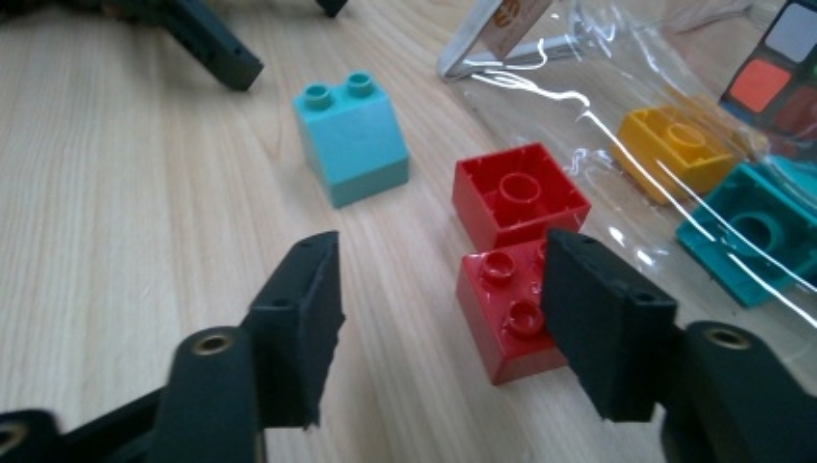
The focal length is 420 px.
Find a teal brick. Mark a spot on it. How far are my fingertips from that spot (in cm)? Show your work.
Where the fingertips would meet: at (441, 256), depth ≈ 11.2 cm
Teal brick: at (355, 149), depth ≈ 14.6 cm
Forward = object depth - fingertip depth = 14.6 - 11.2 = 3.4 cm
Right of the fingertips ≈ -2.7 cm
Down from the fingertips ≈ -3.5 cm
Distance = √(forward² + right² + down²) = √(3.4² + (-2.7)² + (-3.5)²) = 5.6 cm
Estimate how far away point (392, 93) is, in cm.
20.1
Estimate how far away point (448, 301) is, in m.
0.131
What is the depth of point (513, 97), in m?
0.197
